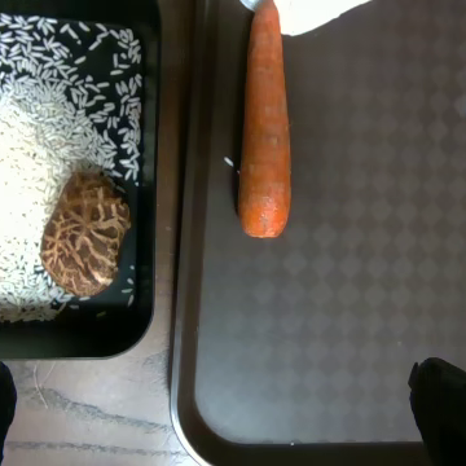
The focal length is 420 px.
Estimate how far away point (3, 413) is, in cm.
9.1
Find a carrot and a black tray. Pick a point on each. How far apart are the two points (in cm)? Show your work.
Carrot: at (267, 159), depth ≈ 22.4 cm
Black tray: at (95, 330), depth ≈ 23.4 cm
Difference across the image ≈ 13.3 cm
Depth difference = 23.4 − 22.4 = 1.0 cm
Straight-line distance = √(difference across the image² + depth difference²) = √(13.3² + 1.0²) = 13.3 cm
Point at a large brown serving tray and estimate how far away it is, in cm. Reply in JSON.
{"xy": [445, 256], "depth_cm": 26.9}
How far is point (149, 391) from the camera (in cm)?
24.2
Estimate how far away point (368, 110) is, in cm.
25.9
